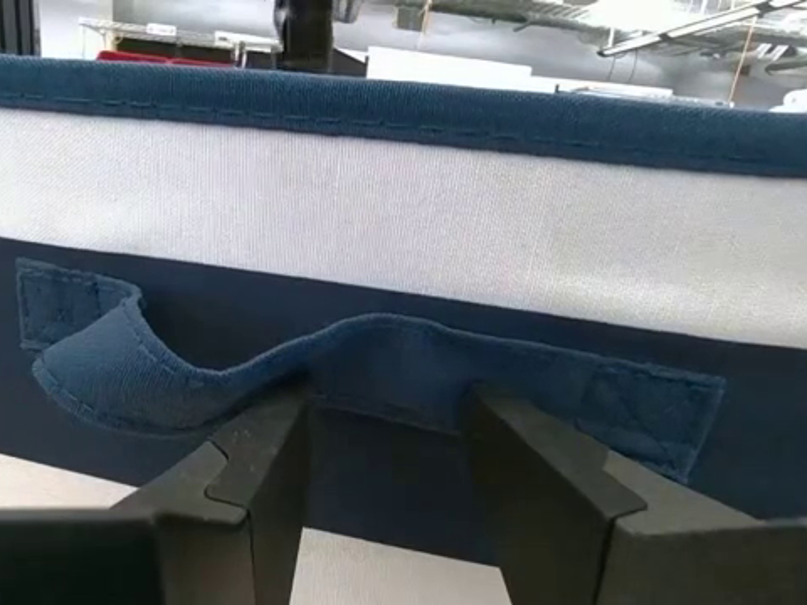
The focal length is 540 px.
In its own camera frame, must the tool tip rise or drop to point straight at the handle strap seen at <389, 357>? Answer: up
